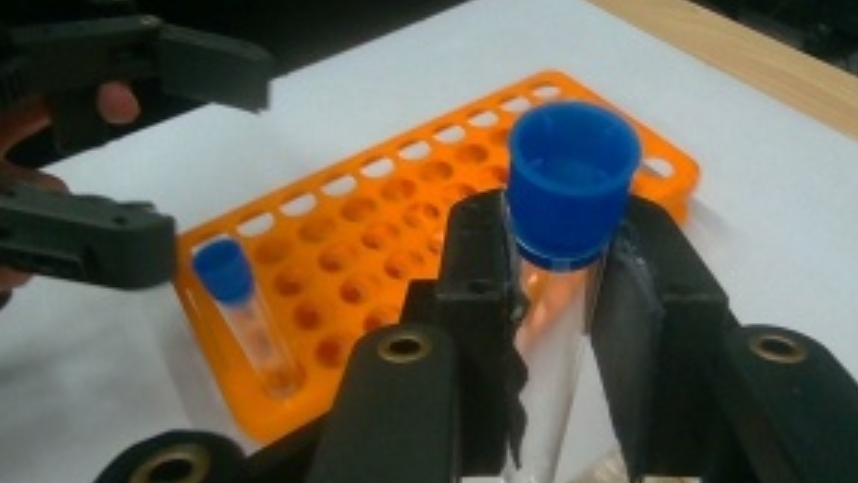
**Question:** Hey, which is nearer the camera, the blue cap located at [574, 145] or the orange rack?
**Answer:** The blue cap

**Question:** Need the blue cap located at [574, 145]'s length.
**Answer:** Around 1.9 cm

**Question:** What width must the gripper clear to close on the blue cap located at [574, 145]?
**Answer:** Around 1.2 cm

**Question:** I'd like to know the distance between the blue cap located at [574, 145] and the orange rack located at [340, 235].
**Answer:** Around 24.9 cm

